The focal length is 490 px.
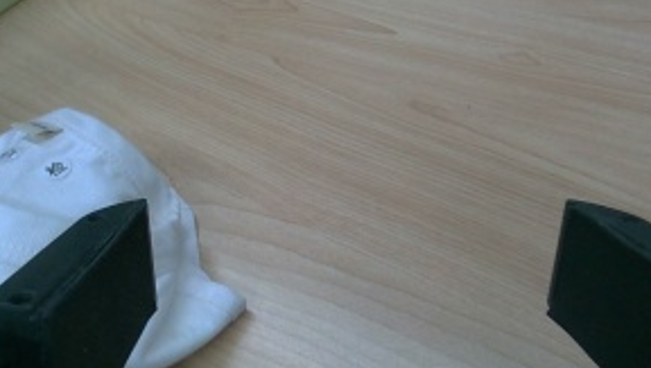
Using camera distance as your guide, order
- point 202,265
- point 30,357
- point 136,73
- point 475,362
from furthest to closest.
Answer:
point 136,73 > point 202,265 > point 475,362 > point 30,357

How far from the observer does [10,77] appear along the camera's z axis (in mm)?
318

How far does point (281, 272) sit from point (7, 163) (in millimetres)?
110

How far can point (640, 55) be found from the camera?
266mm

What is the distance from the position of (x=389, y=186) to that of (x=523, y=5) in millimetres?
162

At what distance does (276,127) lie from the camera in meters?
0.262

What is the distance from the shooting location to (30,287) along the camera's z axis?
0.065 metres

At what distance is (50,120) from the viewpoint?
18.7 cm

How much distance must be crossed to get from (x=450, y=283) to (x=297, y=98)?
134 millimetres

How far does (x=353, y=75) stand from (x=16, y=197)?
0.601 ft

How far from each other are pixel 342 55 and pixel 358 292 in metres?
0.154

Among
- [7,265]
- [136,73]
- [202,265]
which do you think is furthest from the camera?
[136,73]

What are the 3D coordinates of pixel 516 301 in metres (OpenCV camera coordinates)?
(0.073, 0.045, 0.189)

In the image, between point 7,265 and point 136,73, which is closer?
point 7,265

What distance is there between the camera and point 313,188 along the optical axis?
9.19 inches

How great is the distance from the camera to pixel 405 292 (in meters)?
0.196

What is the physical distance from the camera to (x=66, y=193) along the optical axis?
0.164m

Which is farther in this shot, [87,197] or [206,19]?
[206,19]

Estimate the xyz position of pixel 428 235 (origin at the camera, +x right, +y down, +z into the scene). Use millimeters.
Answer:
(44, 22, 211)

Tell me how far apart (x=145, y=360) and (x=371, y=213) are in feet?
0.363

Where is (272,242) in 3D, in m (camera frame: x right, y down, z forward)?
(-0.024, 0.026, 0.217)

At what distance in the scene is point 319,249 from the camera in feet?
0.697
